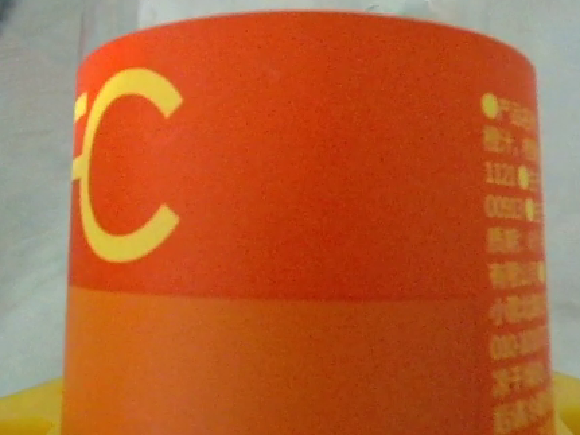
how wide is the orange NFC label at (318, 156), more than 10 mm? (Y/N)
Y
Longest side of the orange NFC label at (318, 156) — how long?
49 mm
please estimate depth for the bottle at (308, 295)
42 mm
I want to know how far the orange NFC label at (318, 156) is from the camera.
43 mm
